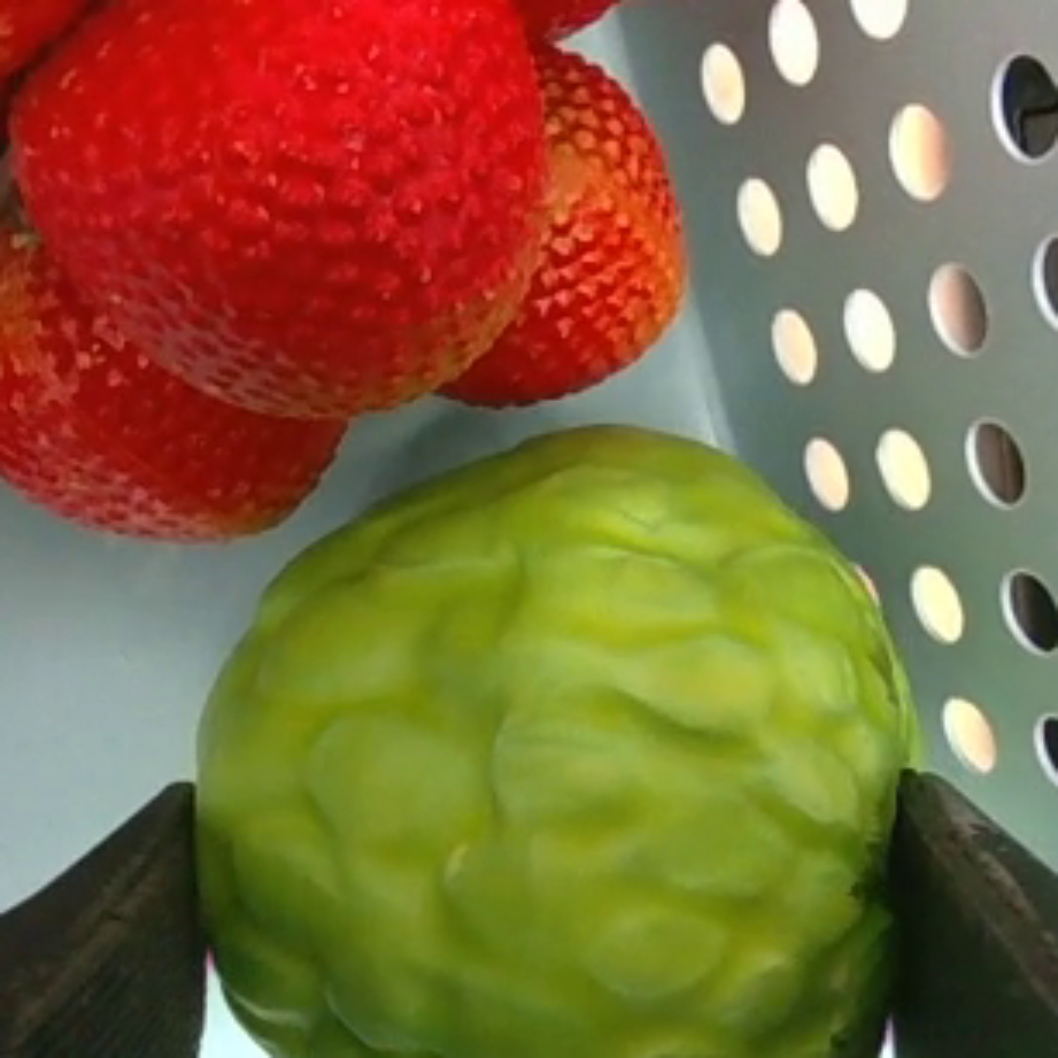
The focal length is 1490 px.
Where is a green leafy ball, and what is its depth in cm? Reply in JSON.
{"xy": [553, 749], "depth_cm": 11.3}
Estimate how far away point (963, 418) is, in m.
0.14
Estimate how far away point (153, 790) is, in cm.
16.9
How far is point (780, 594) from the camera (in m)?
0.12
